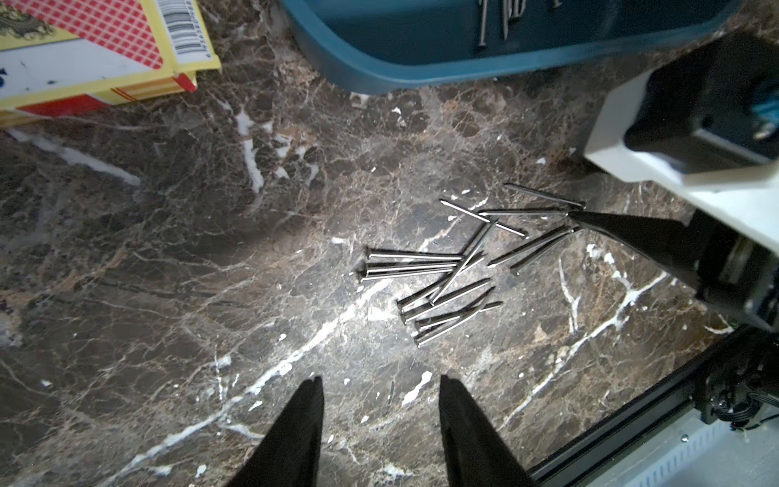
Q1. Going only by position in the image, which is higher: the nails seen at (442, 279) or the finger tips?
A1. the nails seen at (442, 279)

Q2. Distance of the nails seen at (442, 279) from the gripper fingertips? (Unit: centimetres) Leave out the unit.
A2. 10.9

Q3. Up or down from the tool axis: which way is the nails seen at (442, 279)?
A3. down

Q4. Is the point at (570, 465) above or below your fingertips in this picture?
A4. below

